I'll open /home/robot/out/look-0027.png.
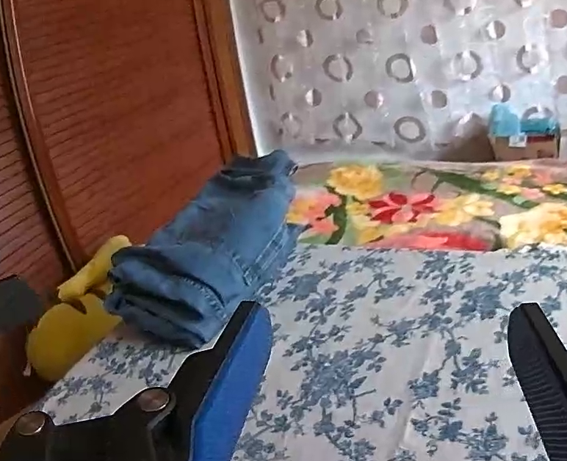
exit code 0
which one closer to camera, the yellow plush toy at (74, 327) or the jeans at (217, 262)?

the jeans

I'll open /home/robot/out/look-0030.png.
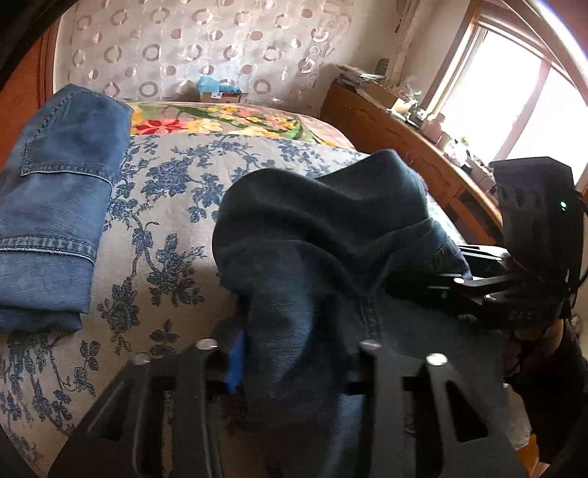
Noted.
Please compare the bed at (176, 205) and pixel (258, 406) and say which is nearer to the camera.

pixel (258, 406)

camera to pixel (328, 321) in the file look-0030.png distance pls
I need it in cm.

10.0 cm

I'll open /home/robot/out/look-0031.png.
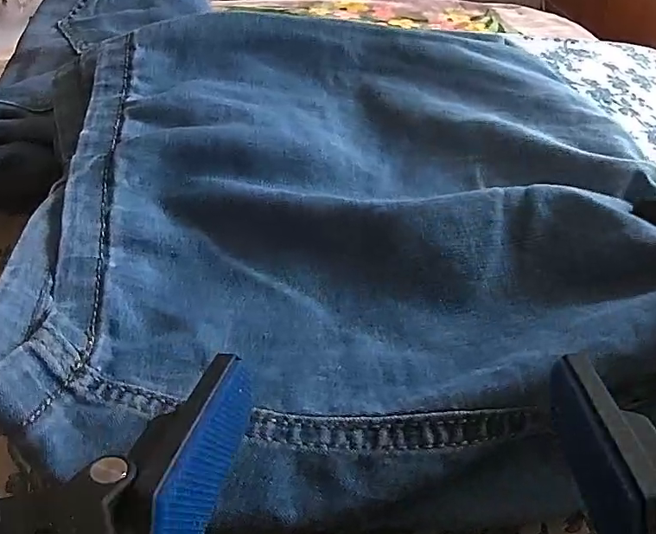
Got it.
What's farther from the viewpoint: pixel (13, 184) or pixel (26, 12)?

pixel (26, 12)

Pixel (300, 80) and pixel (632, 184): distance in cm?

14.9 cm

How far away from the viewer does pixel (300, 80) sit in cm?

22.8 cm

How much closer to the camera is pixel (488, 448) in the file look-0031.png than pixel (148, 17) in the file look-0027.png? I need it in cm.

102.2 cm

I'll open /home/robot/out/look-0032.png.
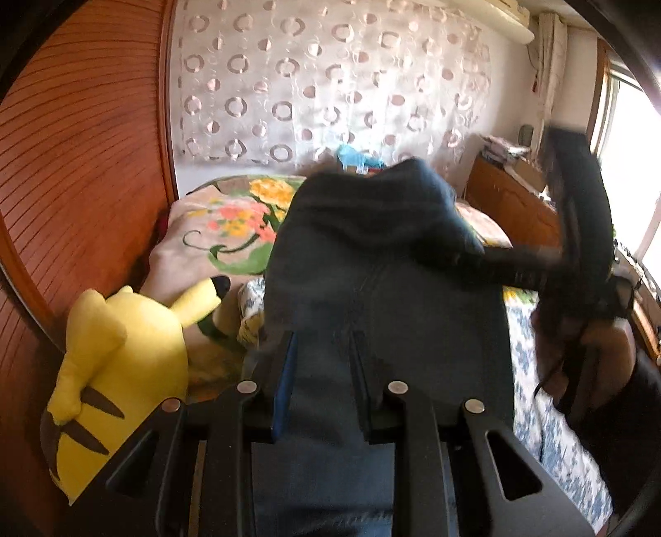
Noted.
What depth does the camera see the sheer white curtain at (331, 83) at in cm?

130.3 cm

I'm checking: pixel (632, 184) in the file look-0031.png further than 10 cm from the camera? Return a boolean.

true

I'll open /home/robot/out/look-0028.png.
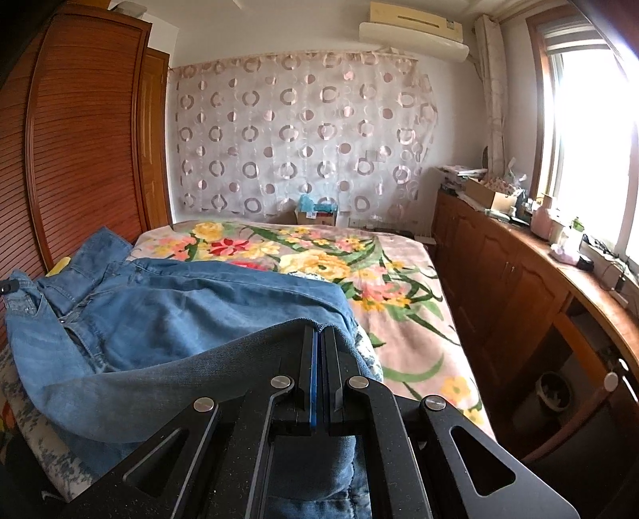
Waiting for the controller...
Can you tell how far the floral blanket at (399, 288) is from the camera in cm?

89.4 cm

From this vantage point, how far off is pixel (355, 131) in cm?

171.7 cm

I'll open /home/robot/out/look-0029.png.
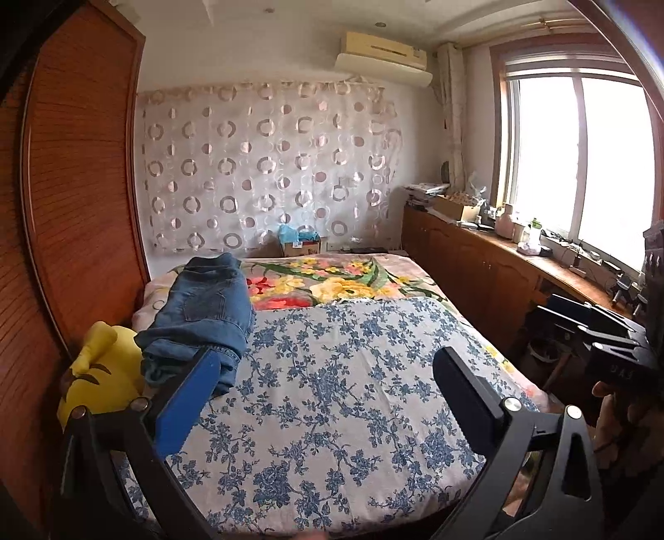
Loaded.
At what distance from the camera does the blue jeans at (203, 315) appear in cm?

38.2 cm

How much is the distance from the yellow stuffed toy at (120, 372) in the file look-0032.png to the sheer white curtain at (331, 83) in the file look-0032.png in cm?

177.6 cm

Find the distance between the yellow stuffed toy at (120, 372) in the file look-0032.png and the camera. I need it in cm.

23.2 cm

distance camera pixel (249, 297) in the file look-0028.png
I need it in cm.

32.6 cm

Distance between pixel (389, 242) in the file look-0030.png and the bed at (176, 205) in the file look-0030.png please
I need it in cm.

17.0 cm

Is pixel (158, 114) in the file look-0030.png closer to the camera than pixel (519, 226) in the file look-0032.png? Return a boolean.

true

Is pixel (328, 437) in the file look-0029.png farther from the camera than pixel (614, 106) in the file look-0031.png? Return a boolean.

false

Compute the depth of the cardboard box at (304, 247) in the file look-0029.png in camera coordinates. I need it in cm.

201.4 cm

